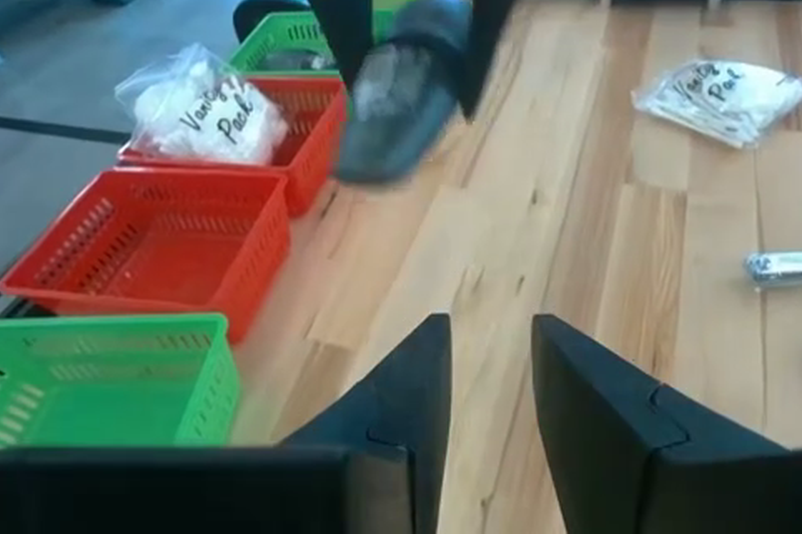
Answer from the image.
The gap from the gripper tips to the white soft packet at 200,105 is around 37.6 centimetres.
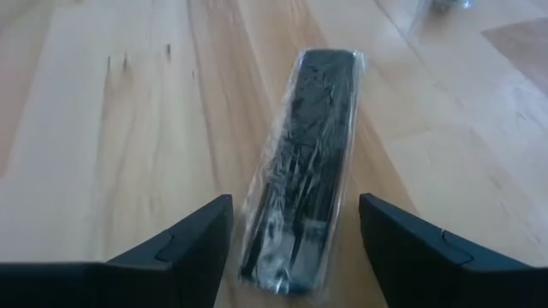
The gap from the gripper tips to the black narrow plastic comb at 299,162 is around 1.8 centimetres.
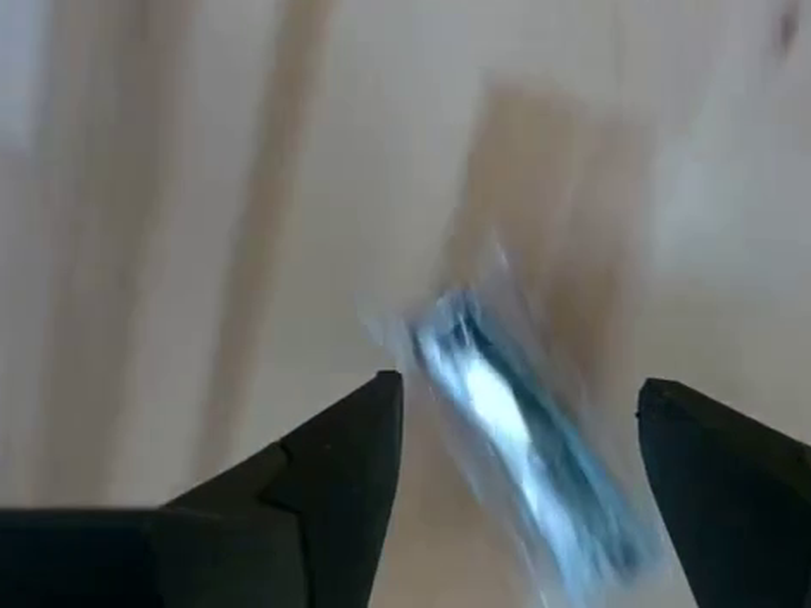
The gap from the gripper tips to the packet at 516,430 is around 2.0 centimetres.
